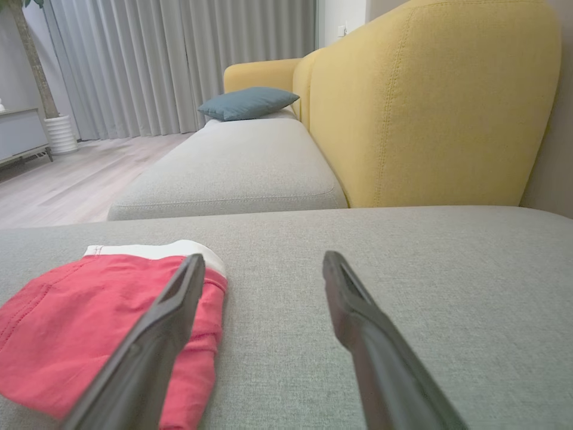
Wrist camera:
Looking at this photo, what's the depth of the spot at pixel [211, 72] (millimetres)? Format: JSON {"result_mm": 3417}
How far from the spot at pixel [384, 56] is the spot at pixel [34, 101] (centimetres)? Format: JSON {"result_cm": 374.8}
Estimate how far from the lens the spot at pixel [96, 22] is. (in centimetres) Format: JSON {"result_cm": 315.1}
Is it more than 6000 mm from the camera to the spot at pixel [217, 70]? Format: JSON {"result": false}
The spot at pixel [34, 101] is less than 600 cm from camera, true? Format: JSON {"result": true}
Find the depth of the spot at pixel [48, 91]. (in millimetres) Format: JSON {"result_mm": 2794}
